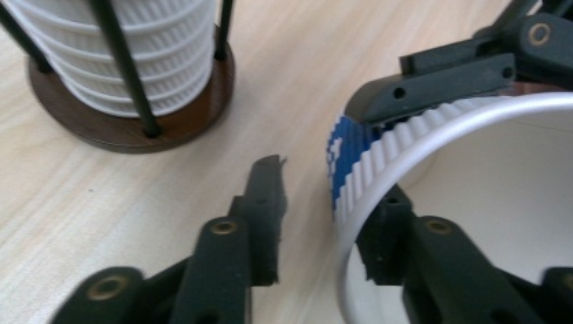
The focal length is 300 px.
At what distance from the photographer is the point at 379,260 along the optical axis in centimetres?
8.0

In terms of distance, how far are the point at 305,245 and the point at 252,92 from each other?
0.102 m

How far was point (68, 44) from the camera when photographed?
10.9 cm

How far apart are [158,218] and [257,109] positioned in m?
0.088

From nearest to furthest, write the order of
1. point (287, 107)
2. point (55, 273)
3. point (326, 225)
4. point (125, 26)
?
point (125, 26)
point (55, 273)
point (326, 225)
point (287, 107)

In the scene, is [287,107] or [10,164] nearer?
[10,164]

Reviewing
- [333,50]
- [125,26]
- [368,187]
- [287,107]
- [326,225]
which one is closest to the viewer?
[368,187]

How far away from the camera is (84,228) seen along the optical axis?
0.144 m

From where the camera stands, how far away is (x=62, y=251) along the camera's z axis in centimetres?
13.8

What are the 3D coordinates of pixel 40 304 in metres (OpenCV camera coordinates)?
(-0.108, 0.062, 0.130)

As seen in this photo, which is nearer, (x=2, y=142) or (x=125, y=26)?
(x=125, y=26)

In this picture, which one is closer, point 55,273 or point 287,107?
point 55,273

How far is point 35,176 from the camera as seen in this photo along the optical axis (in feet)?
0.478

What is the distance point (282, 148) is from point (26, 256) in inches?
5.36

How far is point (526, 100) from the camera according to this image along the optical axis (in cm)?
6.6

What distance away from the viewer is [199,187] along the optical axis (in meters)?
0.165

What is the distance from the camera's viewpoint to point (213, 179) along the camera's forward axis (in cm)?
16.9

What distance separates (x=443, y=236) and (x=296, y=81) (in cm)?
16.0

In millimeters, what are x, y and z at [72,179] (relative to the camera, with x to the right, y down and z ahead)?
(-109, 9, 150)

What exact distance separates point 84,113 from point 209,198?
0.077m

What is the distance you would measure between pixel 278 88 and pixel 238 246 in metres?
0.153

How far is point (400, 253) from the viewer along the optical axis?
7.9 cm

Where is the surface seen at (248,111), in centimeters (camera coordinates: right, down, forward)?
(-2.4, -3.2, 18.9)
